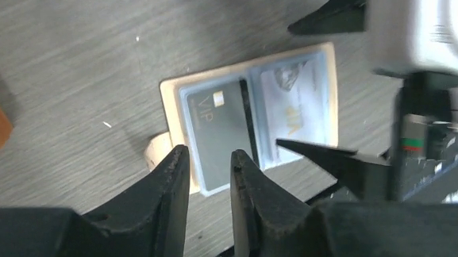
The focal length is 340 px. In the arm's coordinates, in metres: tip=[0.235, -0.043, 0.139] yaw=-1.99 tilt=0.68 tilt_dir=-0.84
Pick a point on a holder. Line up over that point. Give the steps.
Holder: pixel (170, 93)
Where the gripper would land: (157, 95)
Error right in the picture ≈ 0.009 m
Error up in the picture ≈ 0.001 m
Picture right, in the arm's axes = (cos(yaw), sin(yaw)) = (cos(-1.99), sin(-1.99)) = (-0.407, -0.913)
Picture up, in the arm's axes = (-sin(yaw), cos(yaw)) = (0.913, -0.407)
Move = error right × picture right + error up × picture up = 0.009 × (-0.407, -0.913) + 0.001 × (0.913, -0.407) = (-0.003, -0.009) m
Target = tip + move = (0.235, -0.043) + (-0.003, -0.009) = (0.232, -0.052) m
Length of the move = √((-0.003)² + (-0.009)²) = 0.009 m
Lined up before the move (within 0.02 m)? 0.009 < 0.02, so yes
